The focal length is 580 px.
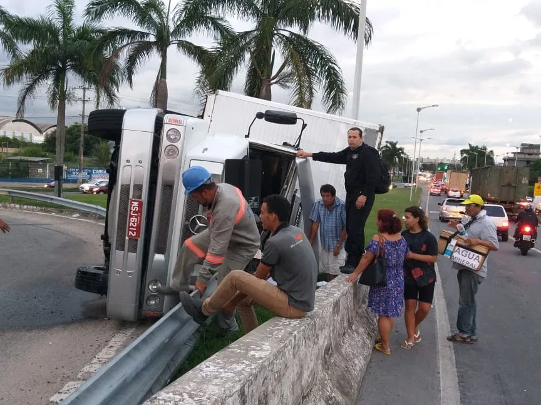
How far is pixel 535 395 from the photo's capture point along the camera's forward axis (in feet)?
18.5

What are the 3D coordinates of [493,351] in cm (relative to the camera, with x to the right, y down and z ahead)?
(264, 178, 703)

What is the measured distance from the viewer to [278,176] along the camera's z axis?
28.3 ft

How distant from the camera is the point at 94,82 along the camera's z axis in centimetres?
2568

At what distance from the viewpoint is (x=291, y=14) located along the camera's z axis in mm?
17649

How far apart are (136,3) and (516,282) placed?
1460cm

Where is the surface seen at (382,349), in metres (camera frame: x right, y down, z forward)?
(1.29, 1.69, 6.76)

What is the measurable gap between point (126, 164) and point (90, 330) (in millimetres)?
2084

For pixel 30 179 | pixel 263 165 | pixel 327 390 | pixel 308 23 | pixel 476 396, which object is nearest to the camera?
pixel 327 390

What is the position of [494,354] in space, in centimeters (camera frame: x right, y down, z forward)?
(262, 178, 690)

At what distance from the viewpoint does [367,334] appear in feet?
22.6

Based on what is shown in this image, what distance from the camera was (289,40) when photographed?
59.2ft

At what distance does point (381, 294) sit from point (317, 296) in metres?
1.04

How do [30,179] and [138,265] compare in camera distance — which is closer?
[138,265]

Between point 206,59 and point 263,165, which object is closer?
point 263,165

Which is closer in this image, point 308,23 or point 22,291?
point 22,291

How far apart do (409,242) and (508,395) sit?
6.34 ft

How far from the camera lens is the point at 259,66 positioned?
18.2 meters

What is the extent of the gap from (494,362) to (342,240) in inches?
106

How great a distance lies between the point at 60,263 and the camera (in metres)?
10.9

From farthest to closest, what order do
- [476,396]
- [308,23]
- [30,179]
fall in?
[30,179] > [308,23] > [476,396]

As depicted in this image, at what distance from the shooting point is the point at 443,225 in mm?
28576

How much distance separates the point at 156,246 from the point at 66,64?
2241cm
